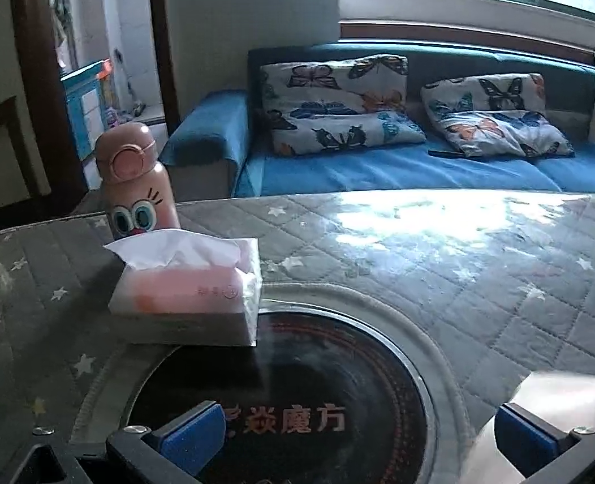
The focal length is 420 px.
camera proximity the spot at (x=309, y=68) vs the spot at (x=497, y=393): The spot at (x=497, y=393).
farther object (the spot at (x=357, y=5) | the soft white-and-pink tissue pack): The spot at (x=357, y=5).
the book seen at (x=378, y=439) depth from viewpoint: Book not visible.
